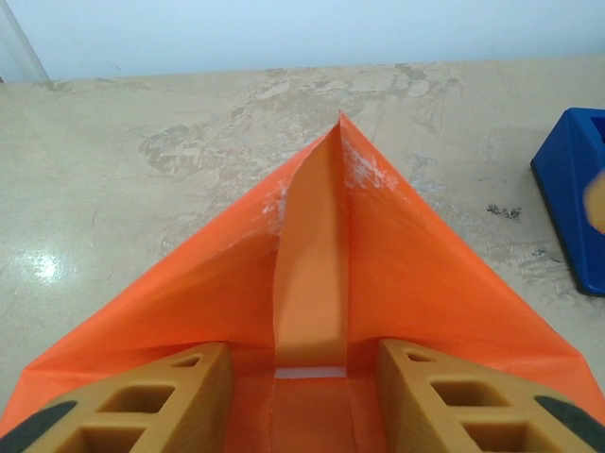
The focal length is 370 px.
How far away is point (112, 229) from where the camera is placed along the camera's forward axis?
314 mm

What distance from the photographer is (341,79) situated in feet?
1.537

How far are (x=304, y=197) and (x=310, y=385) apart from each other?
1.85 inches

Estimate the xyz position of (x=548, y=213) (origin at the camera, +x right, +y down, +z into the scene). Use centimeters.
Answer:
(22.4, -0.9, 32.7)

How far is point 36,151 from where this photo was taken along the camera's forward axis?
14.93 inches

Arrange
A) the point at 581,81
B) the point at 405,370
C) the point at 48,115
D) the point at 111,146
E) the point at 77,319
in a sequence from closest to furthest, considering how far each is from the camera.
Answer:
the point at 405,370 → the point at 77,319 → the point at 111,146 → the point at 48,115 → the point at 581,81

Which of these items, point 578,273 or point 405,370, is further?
point 578,273

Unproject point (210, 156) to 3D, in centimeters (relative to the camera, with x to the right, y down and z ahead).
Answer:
(-9.0, -6.9, 37.4)

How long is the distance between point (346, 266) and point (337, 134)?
0.096 ft

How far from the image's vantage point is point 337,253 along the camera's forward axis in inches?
3.25

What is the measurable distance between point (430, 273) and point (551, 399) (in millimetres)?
31

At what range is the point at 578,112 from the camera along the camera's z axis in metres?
0.308

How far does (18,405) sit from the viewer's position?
0.088 metres

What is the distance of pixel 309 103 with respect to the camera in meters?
0.434

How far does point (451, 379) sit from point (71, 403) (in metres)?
0.070

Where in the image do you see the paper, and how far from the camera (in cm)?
(397, 274), 8.4 cm

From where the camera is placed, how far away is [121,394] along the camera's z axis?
0.070 m

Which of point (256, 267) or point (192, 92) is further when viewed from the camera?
point (192, 92)
